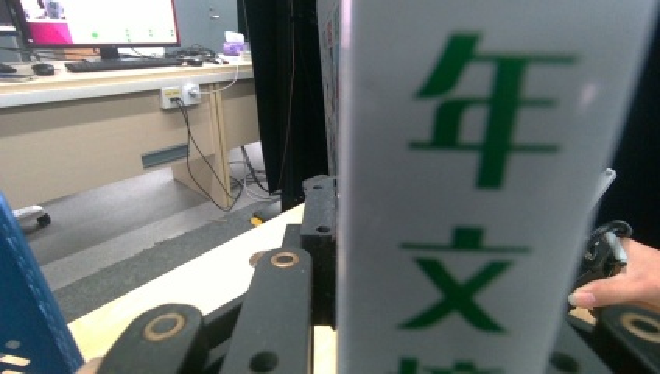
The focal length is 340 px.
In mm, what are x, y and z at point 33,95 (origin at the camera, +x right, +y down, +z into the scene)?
(-950, -289, 1071)

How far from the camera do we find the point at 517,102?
0.134 ft

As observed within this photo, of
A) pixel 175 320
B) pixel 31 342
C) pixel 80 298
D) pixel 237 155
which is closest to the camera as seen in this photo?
pixel 175 320

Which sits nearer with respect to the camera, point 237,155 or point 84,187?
point 84,187

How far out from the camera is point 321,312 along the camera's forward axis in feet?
0.307

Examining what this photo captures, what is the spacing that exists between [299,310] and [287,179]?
1632mm

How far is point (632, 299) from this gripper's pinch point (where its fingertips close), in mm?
354

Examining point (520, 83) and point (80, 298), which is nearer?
point (520, 83)

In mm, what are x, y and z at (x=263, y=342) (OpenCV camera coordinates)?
(-12, 28, 59)

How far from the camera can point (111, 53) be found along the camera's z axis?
155.0 centimetres

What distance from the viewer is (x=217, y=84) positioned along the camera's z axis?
5.082ft

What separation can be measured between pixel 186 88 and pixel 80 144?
1.480 ft

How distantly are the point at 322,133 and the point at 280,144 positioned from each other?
25.2 centimetres

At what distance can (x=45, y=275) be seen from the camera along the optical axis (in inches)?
52.11

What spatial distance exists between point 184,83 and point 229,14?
3351 millimetres

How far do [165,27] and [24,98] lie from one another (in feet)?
2.512

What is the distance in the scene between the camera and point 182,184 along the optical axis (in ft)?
6.793

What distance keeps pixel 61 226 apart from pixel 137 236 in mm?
400

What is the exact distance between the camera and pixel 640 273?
31.8cm

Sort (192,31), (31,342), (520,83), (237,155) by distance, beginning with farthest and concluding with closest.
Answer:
1. (192,31)
2. (237,155)
3. (31,342)
4. (520,83)

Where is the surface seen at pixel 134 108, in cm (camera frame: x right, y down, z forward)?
(-77.2, -30.8, 132.3)

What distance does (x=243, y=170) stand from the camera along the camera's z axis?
2.076 metres

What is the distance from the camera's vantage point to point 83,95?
1.170 m

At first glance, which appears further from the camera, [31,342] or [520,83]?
[31,342]

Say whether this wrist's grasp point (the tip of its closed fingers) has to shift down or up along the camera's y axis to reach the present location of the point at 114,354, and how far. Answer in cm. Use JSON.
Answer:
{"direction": "down", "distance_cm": 2.2}

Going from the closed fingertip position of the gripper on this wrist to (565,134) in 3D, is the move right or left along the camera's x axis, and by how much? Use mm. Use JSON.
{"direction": "right", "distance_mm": 18}

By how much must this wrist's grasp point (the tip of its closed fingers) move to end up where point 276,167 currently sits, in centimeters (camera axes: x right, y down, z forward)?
(-27.5, -9.9, 155.7)
